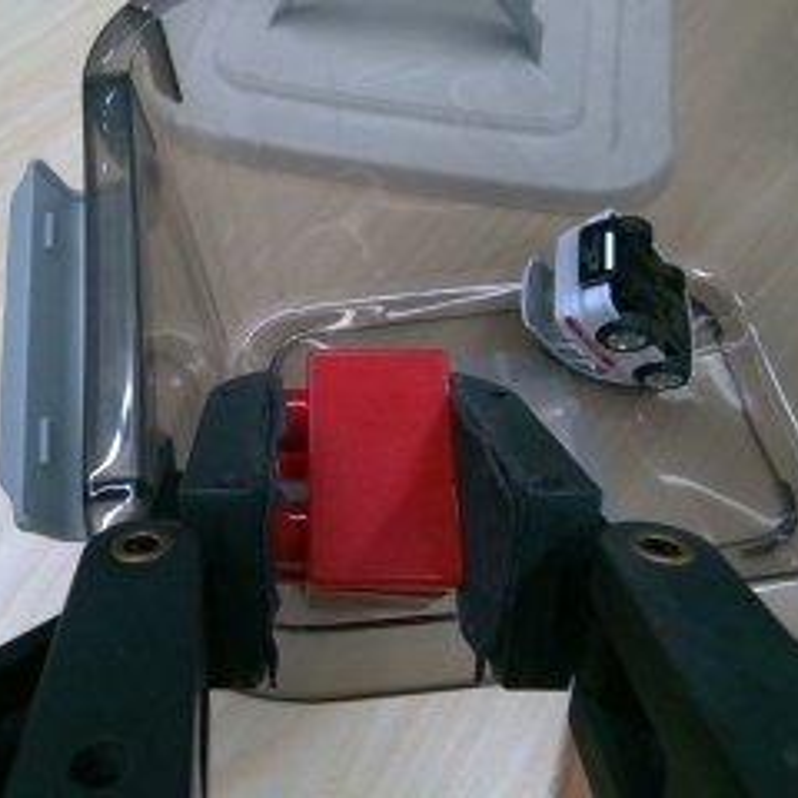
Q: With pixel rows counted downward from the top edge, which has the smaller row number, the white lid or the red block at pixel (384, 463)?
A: the white lid
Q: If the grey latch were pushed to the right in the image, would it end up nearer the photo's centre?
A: yes
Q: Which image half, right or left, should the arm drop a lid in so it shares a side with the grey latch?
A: left
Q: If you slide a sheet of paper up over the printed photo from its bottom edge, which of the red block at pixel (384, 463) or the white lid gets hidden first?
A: the red block
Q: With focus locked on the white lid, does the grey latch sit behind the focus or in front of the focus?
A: in front of the focus
